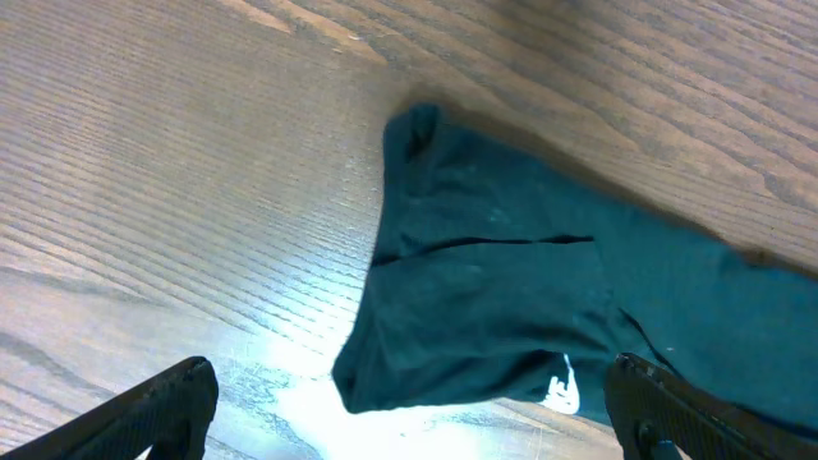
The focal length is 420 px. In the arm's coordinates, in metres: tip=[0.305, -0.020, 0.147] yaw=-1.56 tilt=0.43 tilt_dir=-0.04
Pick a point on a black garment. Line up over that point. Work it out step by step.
Black garment: pixel (529, 272)
Going straight down, the gripper lands at: (405, 280)
Error right in the picture ≈ 0.074 m
Error up in the picture ≈ 0.005 m
Picture right, in the arm's axes = (cos(yaw), sin(yaw)) = (cos(-1.56), sin(-1.56)) = (0.011, -1.000)
Picture up, in the arm's axes = (-sin(yaw), cos(yaw)) = (1.000, 0.011)
Move = error right · picture right + error up · picture up = 0.074 · (0.011, -1.000) + 0.005 · (1.000, 0.011) = (0.006, -0.074) m
Goal = tip + move = (0.305, -0.020) + (0.006, -0.074) = (0.311, -0.094) m
Distance to move = √(0.006² + (-0.074)²) = 0.074 m
Lined up before the move (within 0.02 m)? 0.074 ≥ 0.02, so no
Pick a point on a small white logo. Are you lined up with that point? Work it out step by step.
Small white logo: pixel (560, 401)
Going straight down, the gripper lands at: (405, 280)
Error right in the picture ≈ 0.097 m
Error up in the picture ≈ -0.076 m
Picture right, in the arm's axes = (cos(yaw), sin(yaw)) = (cos(-1.56), sin(-1.56)) = (0.011, -1.000)
Picture up, in the arm's axes = (-sin(yaw), cos(yaw)) = (1.000, 0.011)
Move = error right · picture right + error up · picture up = 0.097 · (0.011, -1.000) + (-0.076) · (1.000, 0.011) = (-0.075, -0.098) m
Goal = tip + move = (0.305, -0.020) + (-0.075, -0.098) = (0.230, -0.118) m
Distance to move = √((-0.075)² + (-0.098)²) = 0.123 m
Lined up (within 0.02 m)? 0.123 ≥ 0.02, so no
